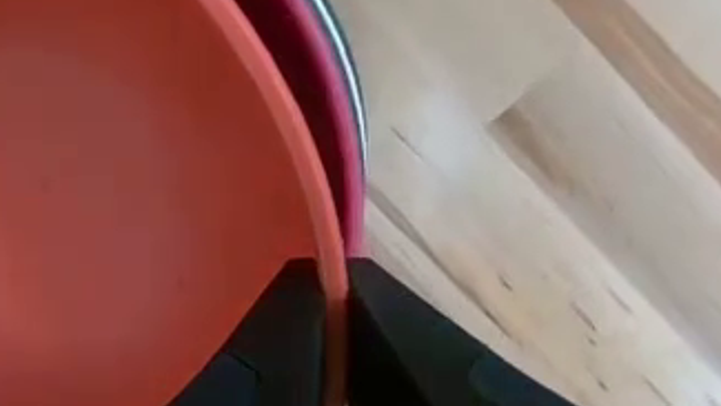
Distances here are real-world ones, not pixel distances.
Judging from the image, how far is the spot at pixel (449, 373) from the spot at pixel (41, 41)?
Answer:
roughly 8.2 cm
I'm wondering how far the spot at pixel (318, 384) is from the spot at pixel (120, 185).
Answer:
roughly 6.5 cm
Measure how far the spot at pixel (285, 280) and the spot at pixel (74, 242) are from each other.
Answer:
roughly 5.0 cm
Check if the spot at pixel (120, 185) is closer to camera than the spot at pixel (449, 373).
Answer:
no
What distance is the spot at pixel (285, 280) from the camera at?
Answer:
roughly 9.7 cm
